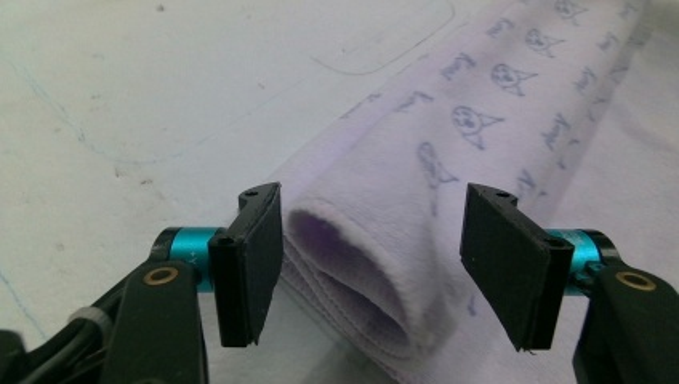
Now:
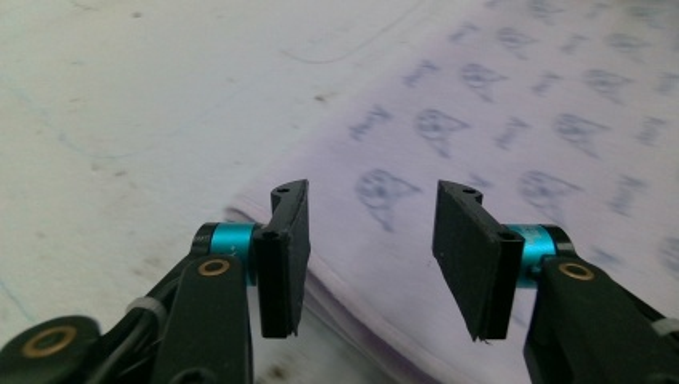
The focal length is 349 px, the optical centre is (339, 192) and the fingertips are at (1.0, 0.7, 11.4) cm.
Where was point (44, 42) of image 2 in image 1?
[60, 31]
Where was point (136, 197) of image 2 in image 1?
[164, 209]
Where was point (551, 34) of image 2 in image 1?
[578, 35]
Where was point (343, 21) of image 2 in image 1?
[374, 29]
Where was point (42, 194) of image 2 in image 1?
[61, 200]
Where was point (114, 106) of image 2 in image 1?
[138, 106]
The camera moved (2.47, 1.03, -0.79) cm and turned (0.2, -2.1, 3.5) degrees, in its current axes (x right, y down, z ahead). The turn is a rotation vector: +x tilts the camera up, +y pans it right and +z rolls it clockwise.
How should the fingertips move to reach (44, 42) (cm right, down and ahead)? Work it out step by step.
In image 1: (60, 31)
Lens distortion: small
Corrected for the turn = (60, 31) rotated by (-0.2, 2.1, -3.5) degrees = (72, 53)
Parallax in x = 72 - 44 = 28 px
Pixels from centre = 72 - 339 = -267 px
Depth = (focal length * move right - pixels from centre * move ahead) / parallax = (349 * 2.47 - (-267) * (-0.79)) / 28 = (862.03 - 210.93) / 28 = 651.1 / 28 = 23.3 cm
Right of the camera ~ -20.0 cm
Down from the camera ~ -10.1 cm
Offset = (right, down, depth) - fingertips = (-20.0, -10.1, 23.3) - (1.0, 0.7, 11.4) = (-21.0, -10.8, 11.9) cm
Between the fingers? no
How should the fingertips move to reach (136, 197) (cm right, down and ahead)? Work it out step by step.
In image 1: (164, 209)
Lens distortion: small
Corrected for the turn = (164, 209) rotated by (-0.2, 2.1, -3.5) degrees = (181, 220)
Parallax in x = 181 - 136 = 45 px
Pixels from centre = 181 - 339 = -158 px
Depth = (focal length * move right - pixels from centre * move ahead) / parallax = (349 * 2.47 - (-158) * (-0.79)) / 45 = (862.03 - 124.82) / 45 = 737.21 / 45 = 16.4 cm
Right of the camera = (x - centre x) * depth / focal length = (136 - 339) * 16.4 / 349 = -9.5 cm
Down from the camera = (y - centre y) * depth / focal length = (197 - 192) * 16.4 / 349 = 0.2 cm
Offset = (right, down, depth) - fingertips = (-9.5, 0.2, 16.4) - (1.0, 0.7, 11.4) = (-10.5, -0.5, 5.0) cm
Between the fingers? no
